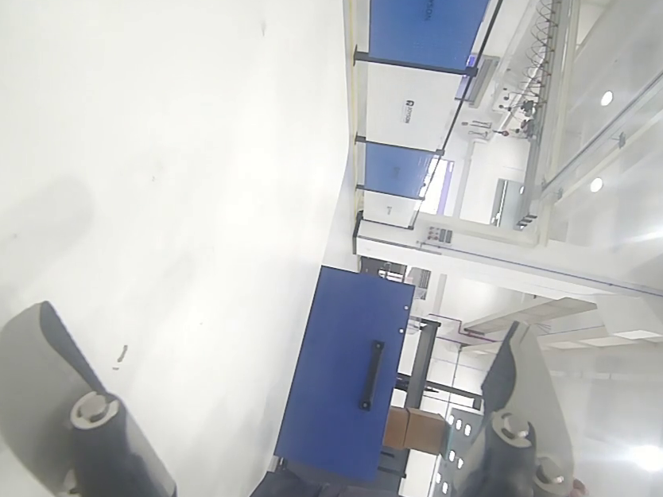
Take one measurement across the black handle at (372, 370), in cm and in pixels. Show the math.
Actual size ~ 14.0 cm
Opposite edges: (364, 409), (379, 340)
Apparent size = sqrt((379 - 364)**2 + (409 - 340)**2) = 71 px
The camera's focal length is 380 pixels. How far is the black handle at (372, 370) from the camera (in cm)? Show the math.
Distance = focal length * actual size / apparent size = 380 * 14.0 / 71 = 74.9 cm
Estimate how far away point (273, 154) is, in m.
0.307
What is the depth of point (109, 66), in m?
0.123
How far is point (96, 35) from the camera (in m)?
0.115
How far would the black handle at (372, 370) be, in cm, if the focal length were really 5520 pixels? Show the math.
Distance = focal length * actual size / apparent size = 5520 * 14.0 / 71 = 1088.5 cm
